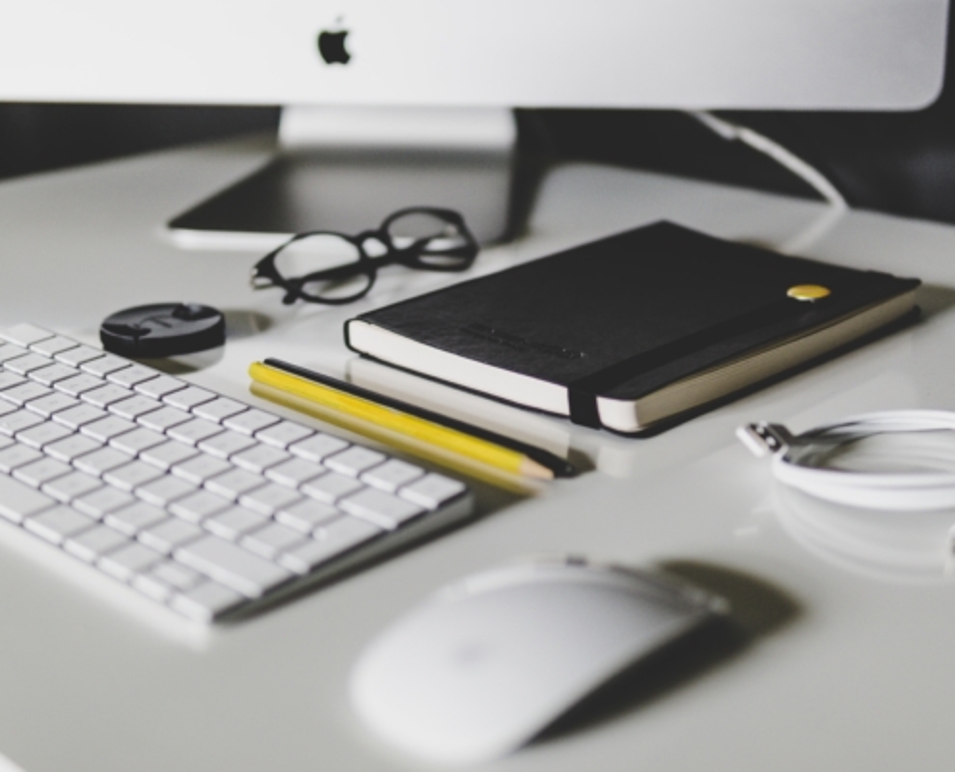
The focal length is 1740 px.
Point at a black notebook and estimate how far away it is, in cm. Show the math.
Position in the image: (631, 327)
Opposite edges: (350, 346), (913, 303)
Size in pixels = sqrt((913 - 350)^2 + (346 - 303)^2) = 565 px
True size ≈ 22.1 cm
Distance from the camera = focal length * true size / size in pixels = 1740 * 22.1 / 565 = 68.1 cm
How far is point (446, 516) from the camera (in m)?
0.57
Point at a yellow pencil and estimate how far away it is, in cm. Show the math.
Position in the image: (400, 421)
Opposite edges: (249, 367), (550, 475)
Size in pixels = sqrt((550 - 249)^2 + (475 - 367)^2) = 320 px
True size ≈ 11.6 cm
Distance from the camera = focal length * true size / size in pixels = 1740 * 11.6 / 320 = 63.1 cm
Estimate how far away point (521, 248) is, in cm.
83.7
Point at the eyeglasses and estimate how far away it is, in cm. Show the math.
Position in the image: (365, 255)
Opposite edges: (251, 282), (469, 232)
Size in pixels = sqrt((469 - 251)^2 + (282 - 232)^2) = 224 px
True size ≈ 10.5 cm
Distance from the camera = focal length * true size / size in pixels = 1740 * 10.5 / 224 = 81.6 cm
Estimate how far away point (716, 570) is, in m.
0.56
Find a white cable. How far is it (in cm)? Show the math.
Position in the image: (772, 153)
Opposite edges: (687, 110), (847, 205)
Size in pixels = sqrt((847 - 687)^2 + (205 - 110)^2) = 186 px
True size ≈ 10.2 cm
Distance from the camera = focal length * true size / size in pixels = 1740 * 10.2 / 186 = 95.4 cm
